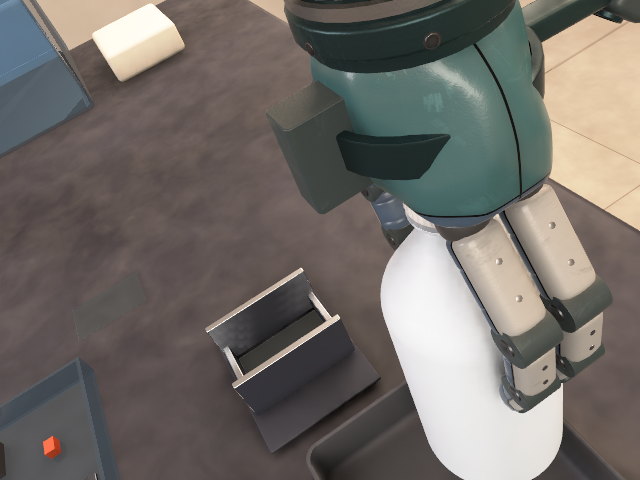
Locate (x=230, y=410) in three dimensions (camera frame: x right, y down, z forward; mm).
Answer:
(-66, 126, 397)

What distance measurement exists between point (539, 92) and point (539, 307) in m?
0.060

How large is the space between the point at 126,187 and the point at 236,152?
0.466ft

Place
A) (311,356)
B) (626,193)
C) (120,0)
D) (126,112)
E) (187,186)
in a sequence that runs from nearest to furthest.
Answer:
(311,356) → (187,186) → (126,112) → (626,193) → (120,0)

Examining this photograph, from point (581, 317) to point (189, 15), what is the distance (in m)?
0.979

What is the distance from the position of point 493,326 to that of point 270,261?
0.344 meters

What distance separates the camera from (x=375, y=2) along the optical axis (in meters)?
0.111

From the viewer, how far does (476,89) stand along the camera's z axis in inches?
4.82

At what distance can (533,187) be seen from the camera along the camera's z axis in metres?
0.142

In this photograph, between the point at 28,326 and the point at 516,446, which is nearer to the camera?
the point at 516,446

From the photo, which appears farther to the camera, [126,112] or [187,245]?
[126,112]

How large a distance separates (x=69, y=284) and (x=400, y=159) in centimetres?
50.7

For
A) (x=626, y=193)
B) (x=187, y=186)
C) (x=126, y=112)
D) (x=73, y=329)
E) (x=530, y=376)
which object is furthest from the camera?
(x=626, y=193)

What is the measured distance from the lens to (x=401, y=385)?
1.073ft

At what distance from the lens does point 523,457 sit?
0.242 m

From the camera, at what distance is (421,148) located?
13.1 centimetres

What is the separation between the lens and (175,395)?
421mm

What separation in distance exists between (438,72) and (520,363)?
89mm

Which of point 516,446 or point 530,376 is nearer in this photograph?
point 530,376

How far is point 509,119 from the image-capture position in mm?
126

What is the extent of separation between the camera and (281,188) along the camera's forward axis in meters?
0.558

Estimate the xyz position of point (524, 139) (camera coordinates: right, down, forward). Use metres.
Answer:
(0.049, -0.024, 0.130)

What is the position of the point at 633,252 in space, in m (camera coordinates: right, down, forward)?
(0.225, 0.009, 0.387)
